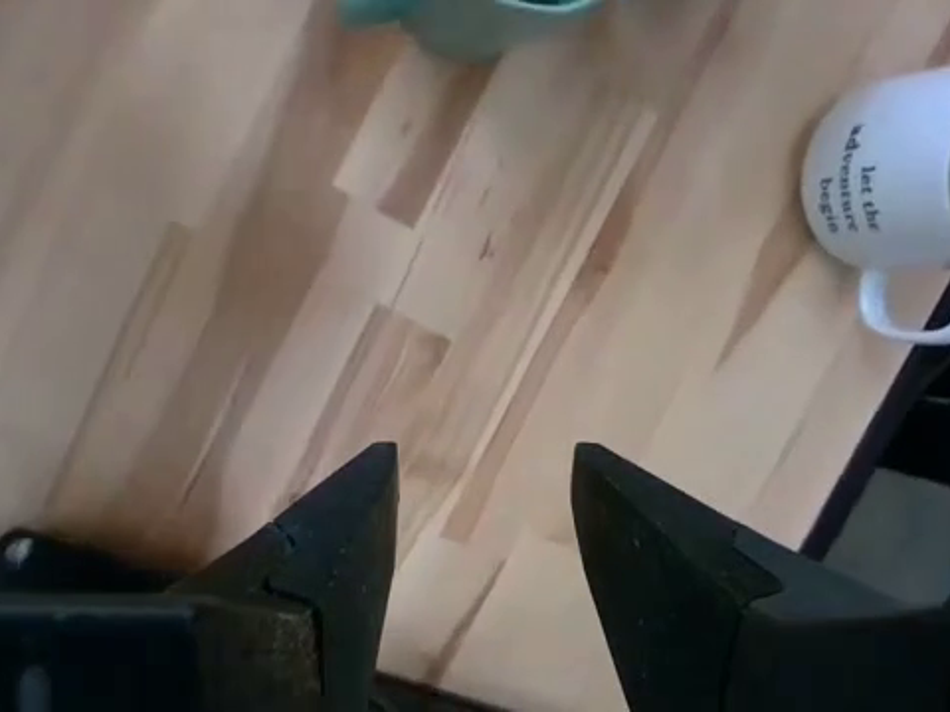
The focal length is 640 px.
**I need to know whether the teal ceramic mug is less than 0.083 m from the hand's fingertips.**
no

